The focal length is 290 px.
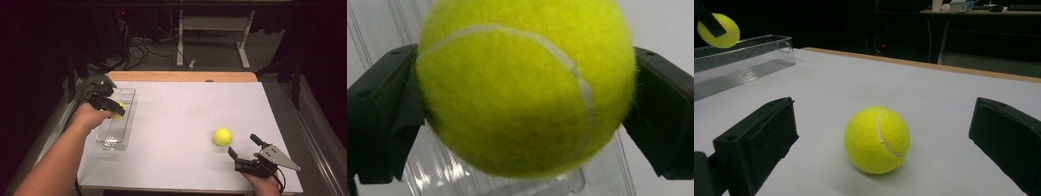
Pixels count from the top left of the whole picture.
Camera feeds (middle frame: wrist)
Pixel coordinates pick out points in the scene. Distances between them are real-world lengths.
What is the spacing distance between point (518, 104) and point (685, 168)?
0.041 m

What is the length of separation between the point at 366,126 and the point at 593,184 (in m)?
0.193

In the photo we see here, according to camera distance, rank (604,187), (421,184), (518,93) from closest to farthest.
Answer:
(518,93)
(421,184)
(604,187)

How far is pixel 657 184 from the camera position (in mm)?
234

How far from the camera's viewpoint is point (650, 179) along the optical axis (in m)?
0.233

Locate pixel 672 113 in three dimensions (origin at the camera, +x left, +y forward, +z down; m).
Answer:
(-0.035, 0.068, 0.003)

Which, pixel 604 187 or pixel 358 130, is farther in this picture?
pixel 604 187

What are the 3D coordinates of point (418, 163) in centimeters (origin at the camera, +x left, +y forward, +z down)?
(7.1, 20.0, 4.6)

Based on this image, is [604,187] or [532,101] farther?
[604,187]

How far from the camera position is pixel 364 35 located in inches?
7.18

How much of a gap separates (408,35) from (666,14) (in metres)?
0.187

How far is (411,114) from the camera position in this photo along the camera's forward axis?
0.075 m

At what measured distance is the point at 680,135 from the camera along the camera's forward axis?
66 mm

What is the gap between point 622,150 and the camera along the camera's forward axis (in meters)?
0.224

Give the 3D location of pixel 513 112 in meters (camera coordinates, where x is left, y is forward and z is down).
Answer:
(0.002, 0.063, 0.003)

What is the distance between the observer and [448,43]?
0.207 feet

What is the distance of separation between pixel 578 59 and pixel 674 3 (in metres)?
0.196

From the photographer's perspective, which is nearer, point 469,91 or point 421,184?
point 469,91

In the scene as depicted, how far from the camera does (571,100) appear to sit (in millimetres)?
63

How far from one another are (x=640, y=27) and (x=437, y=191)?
18.9 cm

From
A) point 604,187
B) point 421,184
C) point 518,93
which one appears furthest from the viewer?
point 604,187

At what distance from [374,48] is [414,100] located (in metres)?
0.130

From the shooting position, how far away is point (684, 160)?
2.65 inches
